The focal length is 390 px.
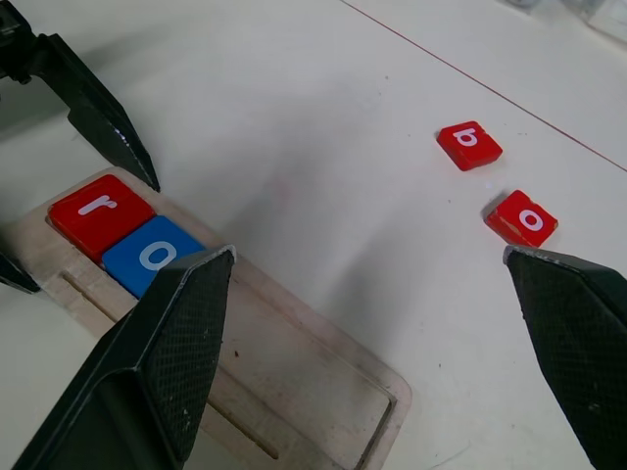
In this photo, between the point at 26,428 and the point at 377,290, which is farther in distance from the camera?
the point at 377,290

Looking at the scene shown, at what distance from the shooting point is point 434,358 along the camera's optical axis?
16.3 cm

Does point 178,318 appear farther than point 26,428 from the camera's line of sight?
No

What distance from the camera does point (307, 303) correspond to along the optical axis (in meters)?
0.166

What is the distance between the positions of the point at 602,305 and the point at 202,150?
17.5 cm

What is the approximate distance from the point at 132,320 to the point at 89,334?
0.091 m

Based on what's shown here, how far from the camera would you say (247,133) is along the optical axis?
0.210 m

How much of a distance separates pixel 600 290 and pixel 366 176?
152mm

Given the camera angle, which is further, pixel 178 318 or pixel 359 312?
pixel 359 312

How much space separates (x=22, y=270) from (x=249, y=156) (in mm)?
111

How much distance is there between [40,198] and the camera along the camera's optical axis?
16.3 cm

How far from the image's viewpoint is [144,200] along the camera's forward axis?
0.169 meters

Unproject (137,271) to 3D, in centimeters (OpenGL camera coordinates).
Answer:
(-6.5, -1.4, -14.6)

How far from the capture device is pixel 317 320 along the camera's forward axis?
162 millimetres

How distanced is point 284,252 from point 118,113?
0.097 m

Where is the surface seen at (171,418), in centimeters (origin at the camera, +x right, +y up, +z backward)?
(-2.4, -3.2, -6.5)

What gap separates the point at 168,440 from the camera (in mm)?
65

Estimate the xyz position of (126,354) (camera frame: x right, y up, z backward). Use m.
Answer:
(-0.028, -0.019, -0.059)

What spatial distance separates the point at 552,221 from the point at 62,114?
0.859 ft

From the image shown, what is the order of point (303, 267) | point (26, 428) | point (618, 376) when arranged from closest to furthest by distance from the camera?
point (618, 376) < point (26, 428) < point (303, 267)

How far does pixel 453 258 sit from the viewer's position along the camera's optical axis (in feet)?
0.644

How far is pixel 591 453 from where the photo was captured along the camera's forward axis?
2.74 inches

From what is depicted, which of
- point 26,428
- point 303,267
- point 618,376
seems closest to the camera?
point 618,376
